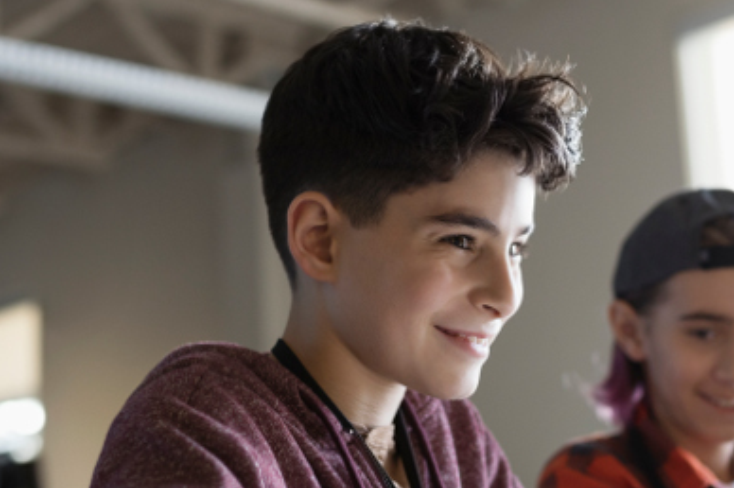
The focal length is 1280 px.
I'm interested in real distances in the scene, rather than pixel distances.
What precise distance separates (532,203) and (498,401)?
14.8 feet

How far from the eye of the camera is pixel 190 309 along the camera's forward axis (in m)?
7.80

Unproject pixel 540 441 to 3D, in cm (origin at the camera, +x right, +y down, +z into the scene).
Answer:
(76, 87, 557)

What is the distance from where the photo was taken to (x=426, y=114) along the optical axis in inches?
45.9

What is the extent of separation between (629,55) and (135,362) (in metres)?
3.98

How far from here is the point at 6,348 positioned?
9.53 metres

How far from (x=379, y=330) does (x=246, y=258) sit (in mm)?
5957

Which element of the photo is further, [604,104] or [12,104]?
[12,104]

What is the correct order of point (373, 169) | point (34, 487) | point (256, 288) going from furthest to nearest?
point (256, 288), point (34, 487), point (373, 169)

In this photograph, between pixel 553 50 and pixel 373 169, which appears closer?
pixel 373 169

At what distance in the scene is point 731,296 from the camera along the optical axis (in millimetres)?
1751

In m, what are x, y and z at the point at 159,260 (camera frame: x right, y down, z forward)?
(-1.29, 0.10, 8.15)

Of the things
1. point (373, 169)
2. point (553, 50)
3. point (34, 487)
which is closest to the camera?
point (373, 169)

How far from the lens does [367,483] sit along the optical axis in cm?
113

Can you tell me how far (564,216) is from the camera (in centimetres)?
545

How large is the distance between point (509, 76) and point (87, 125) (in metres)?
7.55

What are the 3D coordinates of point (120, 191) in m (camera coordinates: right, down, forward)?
(-1.63, -0.34, 8.62)

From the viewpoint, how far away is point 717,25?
17.3ft

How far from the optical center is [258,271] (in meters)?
6.97

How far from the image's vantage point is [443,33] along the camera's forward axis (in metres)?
1.25

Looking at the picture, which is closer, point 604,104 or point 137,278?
point 604,104

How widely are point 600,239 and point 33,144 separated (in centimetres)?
428

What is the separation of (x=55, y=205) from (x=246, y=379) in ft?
27.4
